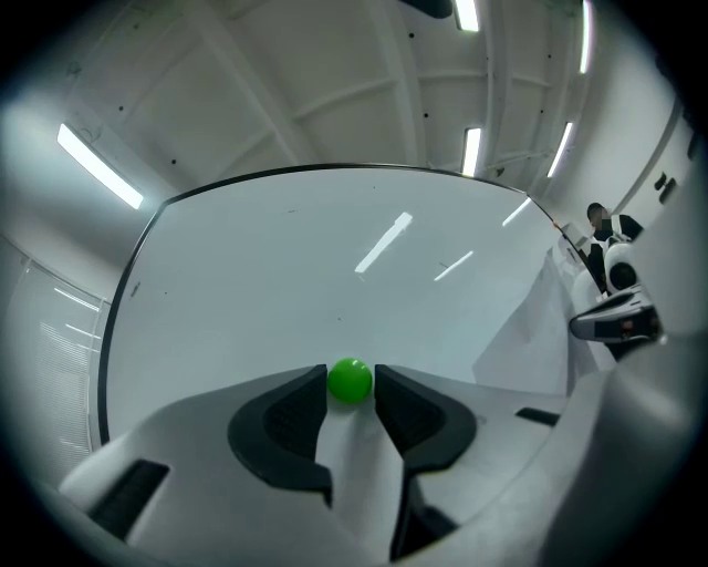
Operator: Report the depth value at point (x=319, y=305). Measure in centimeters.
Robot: 13.3cm
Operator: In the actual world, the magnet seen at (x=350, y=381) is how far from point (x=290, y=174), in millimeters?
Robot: 318mm
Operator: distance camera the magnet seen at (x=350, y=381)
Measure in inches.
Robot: 4.1in
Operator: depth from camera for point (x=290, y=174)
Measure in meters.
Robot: 0.253m
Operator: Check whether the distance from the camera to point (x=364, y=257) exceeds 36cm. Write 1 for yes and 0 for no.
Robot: 0
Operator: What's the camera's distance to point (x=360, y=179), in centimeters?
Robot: 25.7cm
